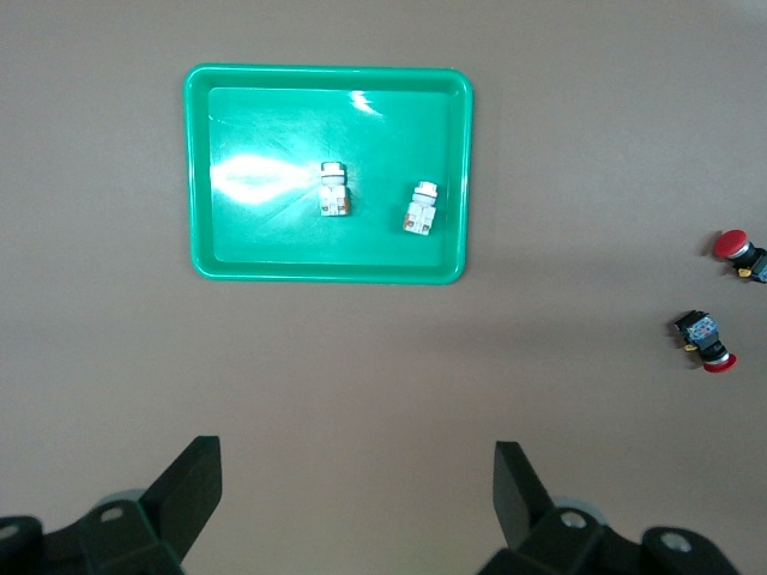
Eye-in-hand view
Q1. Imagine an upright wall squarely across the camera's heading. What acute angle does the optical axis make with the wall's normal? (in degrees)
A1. 80

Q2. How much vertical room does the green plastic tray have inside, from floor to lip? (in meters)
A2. 0.020

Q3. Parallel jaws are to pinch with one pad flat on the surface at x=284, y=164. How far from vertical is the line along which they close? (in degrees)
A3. 0

